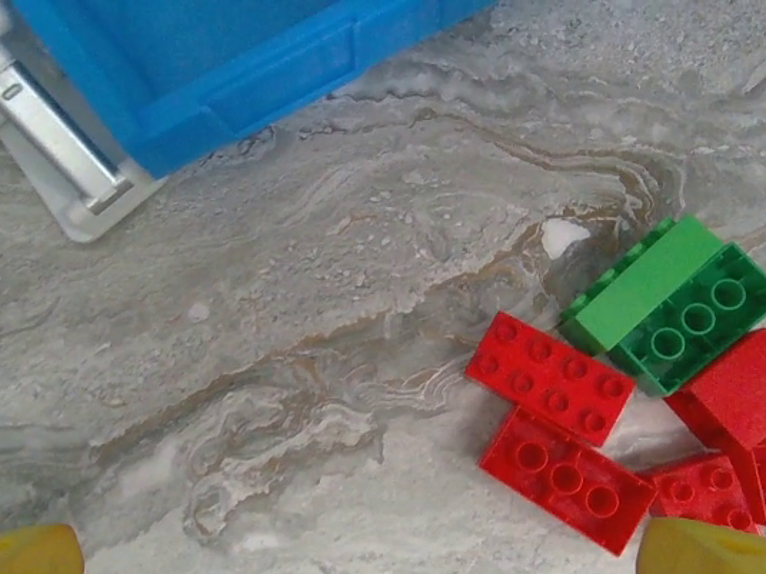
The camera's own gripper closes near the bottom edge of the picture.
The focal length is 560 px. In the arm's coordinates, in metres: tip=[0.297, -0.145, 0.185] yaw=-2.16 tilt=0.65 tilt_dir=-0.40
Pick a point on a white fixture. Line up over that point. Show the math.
White fixture: at (17, 114)
Spot straight below the gripper: (409, 488)
Offset right in the picture ≈ -0.165 m
Offset up in the picture ≈ 0.165 m
Picture right, in the arm's axes = (cos(yaw), sin(yaw)) = (cos(-2.16), sin(-2.16)) = (-0.556, -0.831)
Picture up, in the arm's axes = (-sin(yaw), cos(yaw)) = (0.831, -0.556)
Move = offset right * picture right + offset up * picture up = -0.165 * (-0.556, -0.831) + 0.165 * (0.831, -0.556) = (0.229, 0.045) m
New position = tip + move = (0.297, -0.145) + (0.229, 0.045) = (0.526, -0.100) m
Length of the move = sqrt(0.229^2 + 0.045^2) = 0.233 m
Already lined up (within 0.02 m)? 0.233 >= 0.02, so no
